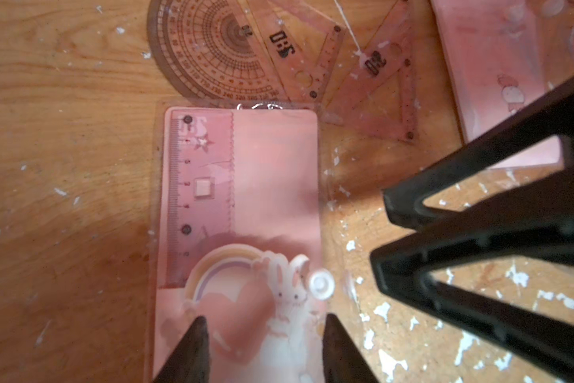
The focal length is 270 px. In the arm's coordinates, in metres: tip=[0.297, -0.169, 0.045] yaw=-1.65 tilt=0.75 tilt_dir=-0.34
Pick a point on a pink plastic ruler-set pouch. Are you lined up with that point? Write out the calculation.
Pink plastic ruler-set pouch: pixel (239, 255)
Spot straight below the gripper: (248, 310)
Error right in the image ≈ -0.006 m
Error up in the image ≈ 0.024 m
Image right, in the arm's axes = (cos(yaw), sin(yaw)) = (cos(-1.65), sin(-1.65)) = (-0.079, -0.997)
Image up, in the arm's axes = (-sin(yaw), cos(yaw)) = (0.997, -0.079)
Move = error right × image right + error up × image up = -0.006 × (-0.079, -0.997) + 0.024 × (0.997, -0.079) = (0.024, 0.004) m
Goal = tip + move = (0.297, -0.169) + (0.024, 0.004) = (0.321, -0.165) m
Distance to move = √(0.024² + 0.004²) = 0.024 m
Lined up (within 0.02 m)? 0.024 ≥ 0.02, so no
